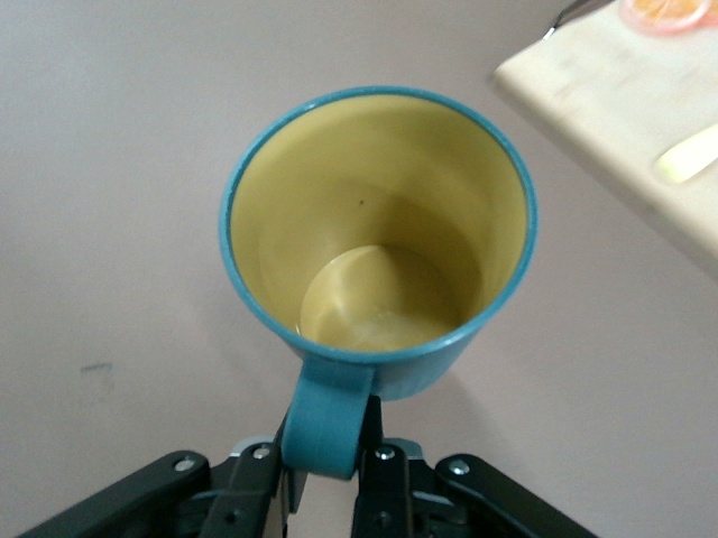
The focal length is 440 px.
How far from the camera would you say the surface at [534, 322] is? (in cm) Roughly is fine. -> 26 centimeters
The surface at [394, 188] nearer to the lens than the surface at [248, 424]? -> yes
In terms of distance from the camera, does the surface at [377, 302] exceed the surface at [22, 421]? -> no
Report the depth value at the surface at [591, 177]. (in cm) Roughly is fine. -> 31 centimeters
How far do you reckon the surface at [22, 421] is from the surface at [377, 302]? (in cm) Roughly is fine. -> 23 centimeters
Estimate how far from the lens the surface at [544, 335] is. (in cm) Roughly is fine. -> 26 centimeters
